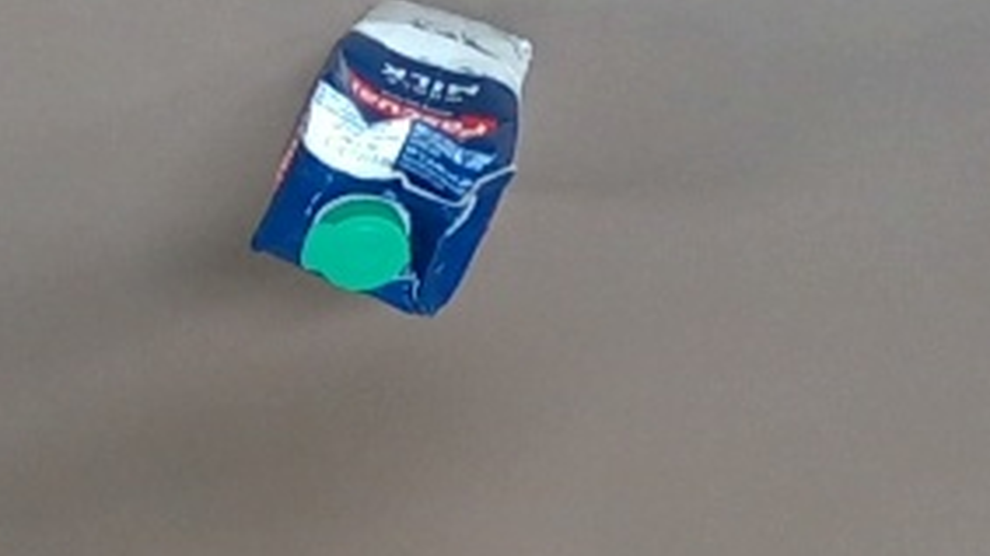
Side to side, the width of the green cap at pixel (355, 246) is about 3.3 centimeters.
